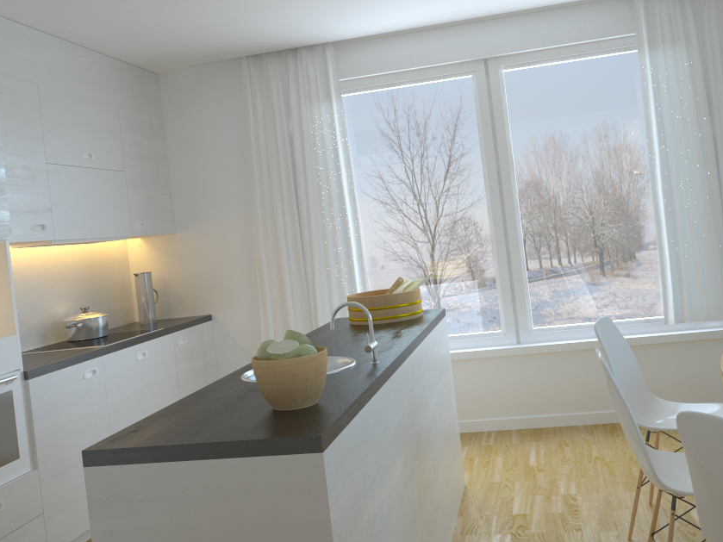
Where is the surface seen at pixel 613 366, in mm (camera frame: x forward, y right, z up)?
(3286, 1087, -412)

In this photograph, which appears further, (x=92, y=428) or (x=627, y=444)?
(x=627, y=444)

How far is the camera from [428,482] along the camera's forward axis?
3035mm

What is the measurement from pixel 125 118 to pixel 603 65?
314 centimetres

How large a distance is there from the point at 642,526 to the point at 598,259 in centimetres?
205

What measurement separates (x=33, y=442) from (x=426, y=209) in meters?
2.79

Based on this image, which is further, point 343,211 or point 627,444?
point 343,211

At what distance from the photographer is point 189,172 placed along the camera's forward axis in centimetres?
546

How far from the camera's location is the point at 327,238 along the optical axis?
515cm

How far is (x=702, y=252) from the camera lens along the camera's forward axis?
15.2 ft

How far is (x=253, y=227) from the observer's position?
5.31 m

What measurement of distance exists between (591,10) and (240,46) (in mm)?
2283

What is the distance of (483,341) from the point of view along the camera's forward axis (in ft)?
16.8

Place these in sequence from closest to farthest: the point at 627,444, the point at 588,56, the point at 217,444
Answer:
the point at 217,444, the point at 627,444, the point at 588,56

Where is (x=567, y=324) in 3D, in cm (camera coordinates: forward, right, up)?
(503, 136, -35)

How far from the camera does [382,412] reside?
2.37 metres

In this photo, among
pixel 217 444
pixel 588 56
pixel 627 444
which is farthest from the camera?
pixel 588 56

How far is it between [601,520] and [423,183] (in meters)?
2.52

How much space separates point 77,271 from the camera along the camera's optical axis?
197 inches

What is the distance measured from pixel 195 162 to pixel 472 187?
1974mm

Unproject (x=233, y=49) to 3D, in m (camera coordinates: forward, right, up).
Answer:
(4.99, -0.85, 1.46)

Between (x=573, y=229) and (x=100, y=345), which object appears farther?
(x=573, y=229)

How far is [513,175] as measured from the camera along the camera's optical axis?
502 centimetres
